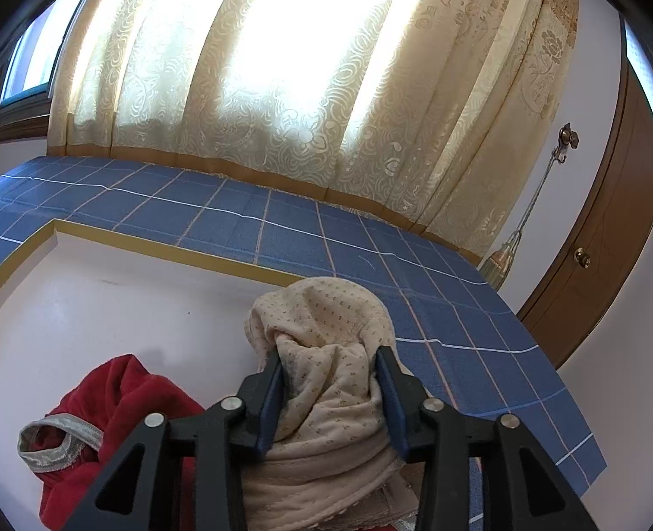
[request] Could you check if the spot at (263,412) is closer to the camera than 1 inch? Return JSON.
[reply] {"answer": false}
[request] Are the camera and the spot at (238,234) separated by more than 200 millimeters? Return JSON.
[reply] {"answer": true}
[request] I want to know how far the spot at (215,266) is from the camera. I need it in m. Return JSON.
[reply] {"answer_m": 0.223}
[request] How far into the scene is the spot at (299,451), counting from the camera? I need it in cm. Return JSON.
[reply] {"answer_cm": 7.3}
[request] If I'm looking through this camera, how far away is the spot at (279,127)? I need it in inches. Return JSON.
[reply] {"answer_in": 16.5}
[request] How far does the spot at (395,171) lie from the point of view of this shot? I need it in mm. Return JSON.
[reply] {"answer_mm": 471}
